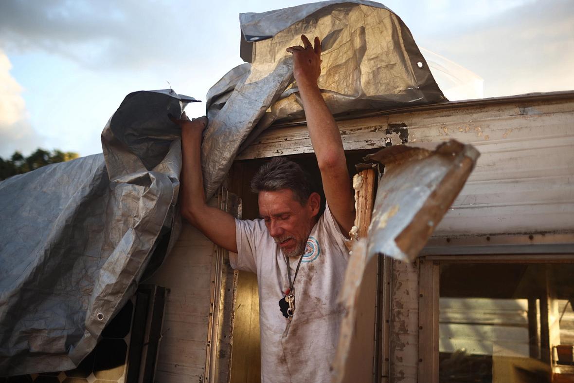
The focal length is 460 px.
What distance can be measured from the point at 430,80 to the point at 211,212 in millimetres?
1480

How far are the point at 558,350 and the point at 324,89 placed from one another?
1855 millimetres

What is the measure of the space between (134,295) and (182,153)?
903mm

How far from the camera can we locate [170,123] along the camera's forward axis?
9.44 feet

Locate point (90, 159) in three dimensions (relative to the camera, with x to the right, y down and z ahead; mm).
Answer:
(-1263, -208, 2949)

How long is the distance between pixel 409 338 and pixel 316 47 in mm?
1644

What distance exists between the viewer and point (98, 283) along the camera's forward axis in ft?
8.25

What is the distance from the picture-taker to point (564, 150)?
7.39ft

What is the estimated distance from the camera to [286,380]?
2.43m

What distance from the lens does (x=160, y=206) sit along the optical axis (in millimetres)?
2547

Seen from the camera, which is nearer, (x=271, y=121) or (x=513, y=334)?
(x=513, y=334)

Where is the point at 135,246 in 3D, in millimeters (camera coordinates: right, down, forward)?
(-828, 302, 2506)

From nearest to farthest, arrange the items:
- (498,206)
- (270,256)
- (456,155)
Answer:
(456,155) → (498,206) → (270,256)

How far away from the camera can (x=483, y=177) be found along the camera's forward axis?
236 centimetres

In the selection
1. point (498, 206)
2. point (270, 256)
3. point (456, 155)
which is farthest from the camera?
point (270, 256)

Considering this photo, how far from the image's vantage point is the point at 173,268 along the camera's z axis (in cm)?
301

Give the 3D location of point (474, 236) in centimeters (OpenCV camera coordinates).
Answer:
(94, 22, 230)

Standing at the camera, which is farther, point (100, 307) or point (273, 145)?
point (273, 145)

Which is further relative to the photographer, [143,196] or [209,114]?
[209,114]

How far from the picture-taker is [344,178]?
7.69ft

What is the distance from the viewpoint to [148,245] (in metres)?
2.55

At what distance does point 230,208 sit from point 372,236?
1765mm

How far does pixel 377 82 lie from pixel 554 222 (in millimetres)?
1161
